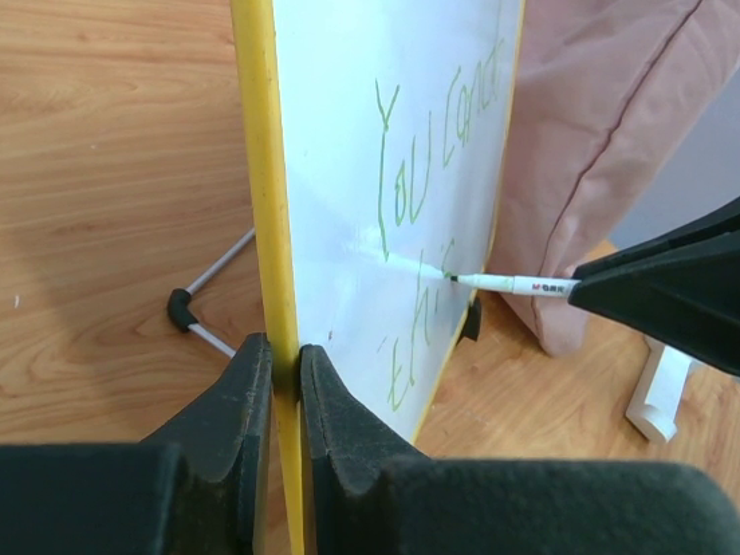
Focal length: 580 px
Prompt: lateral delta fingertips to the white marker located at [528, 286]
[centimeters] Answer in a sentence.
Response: Measured sideways from the fingers, the position of the white marker located at [528, 286] is 12.5 cm right.

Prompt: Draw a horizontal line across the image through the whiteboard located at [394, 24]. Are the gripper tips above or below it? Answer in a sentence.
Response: The gripper tips appear below the whiteboard located at [394, 24] in the image.

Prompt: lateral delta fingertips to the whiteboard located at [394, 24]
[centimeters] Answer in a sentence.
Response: Measured sideways from the fingers, the position of the whiteboard located at [394, 24] is 2.8 cm right.

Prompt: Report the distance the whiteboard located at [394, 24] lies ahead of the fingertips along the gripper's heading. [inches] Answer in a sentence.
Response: The axial distance from the jaws to the whiteboard located at [394, 24] is 2.9 in.

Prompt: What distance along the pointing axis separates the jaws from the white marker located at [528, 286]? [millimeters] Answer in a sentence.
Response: Depth-wise, along the approach, the white marker located at [528, 286] lies in front of the fingers by 115 mm.

